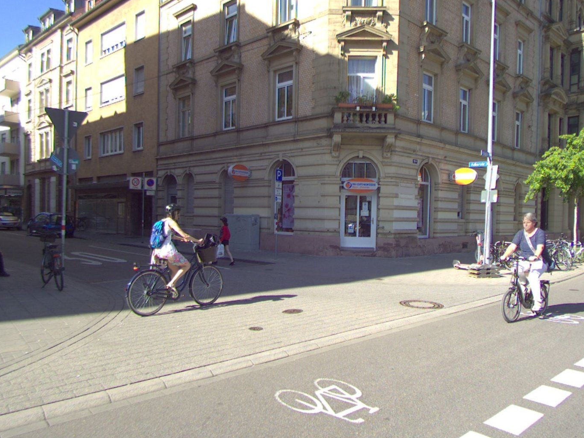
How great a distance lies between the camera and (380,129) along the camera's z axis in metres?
15.2

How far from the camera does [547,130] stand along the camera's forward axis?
82.6 ft

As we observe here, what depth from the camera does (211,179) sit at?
20.7 metres

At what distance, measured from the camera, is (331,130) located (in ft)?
50.8

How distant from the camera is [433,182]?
18378 mm

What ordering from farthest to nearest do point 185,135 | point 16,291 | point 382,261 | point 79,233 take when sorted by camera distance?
point 79,233 > point 185,135 > point 382,261 > point 16,291

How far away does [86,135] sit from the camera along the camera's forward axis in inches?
1174

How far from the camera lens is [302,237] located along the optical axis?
55.4 ft

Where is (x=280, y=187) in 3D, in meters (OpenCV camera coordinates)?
(-0.49, -1.34, 18.81)

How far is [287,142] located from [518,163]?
13.4m

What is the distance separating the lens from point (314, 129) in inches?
655

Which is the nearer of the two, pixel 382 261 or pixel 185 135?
pixel 382 261

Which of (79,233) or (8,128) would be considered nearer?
(79,233)

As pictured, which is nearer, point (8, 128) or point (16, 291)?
point (16, 291)

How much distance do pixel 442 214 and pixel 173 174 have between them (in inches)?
555

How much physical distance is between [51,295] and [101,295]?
0.87m

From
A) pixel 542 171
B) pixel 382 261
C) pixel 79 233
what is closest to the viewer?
pixel 382 261

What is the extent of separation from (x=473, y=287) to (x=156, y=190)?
18.8 m

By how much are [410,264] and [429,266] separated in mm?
599

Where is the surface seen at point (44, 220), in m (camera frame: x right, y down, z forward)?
(-14.32, 0.09, 24.49)

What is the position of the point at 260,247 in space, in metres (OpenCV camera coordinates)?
(-1.36, 1.21, 18.36)

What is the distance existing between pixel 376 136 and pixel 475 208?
7.09 metres

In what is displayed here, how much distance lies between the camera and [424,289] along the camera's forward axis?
9357 mm
